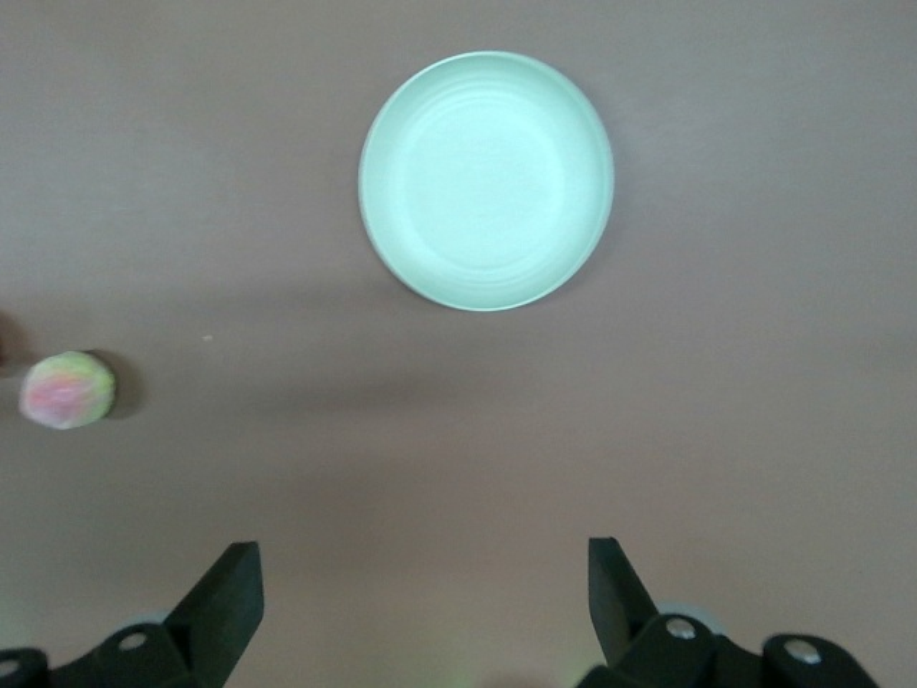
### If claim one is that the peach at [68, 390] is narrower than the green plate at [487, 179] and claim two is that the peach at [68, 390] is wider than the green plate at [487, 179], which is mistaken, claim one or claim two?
Claim two

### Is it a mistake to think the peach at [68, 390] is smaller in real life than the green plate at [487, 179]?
No

